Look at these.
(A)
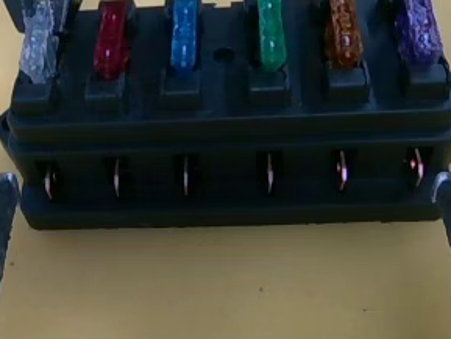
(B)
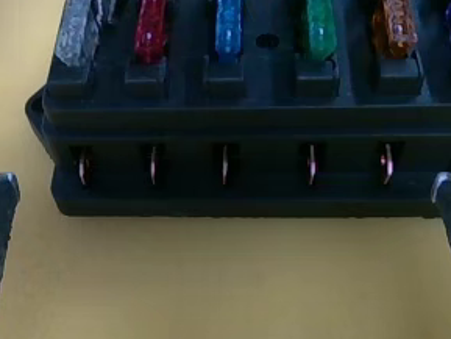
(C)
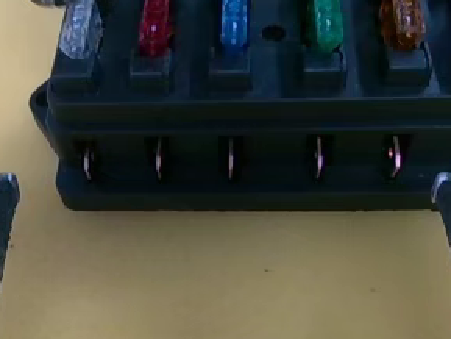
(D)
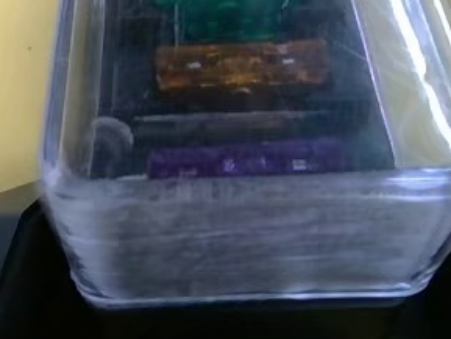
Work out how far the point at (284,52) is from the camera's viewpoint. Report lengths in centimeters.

Roughly 7.8cm.

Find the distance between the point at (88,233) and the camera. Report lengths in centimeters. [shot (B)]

Roughly 14.0cm.

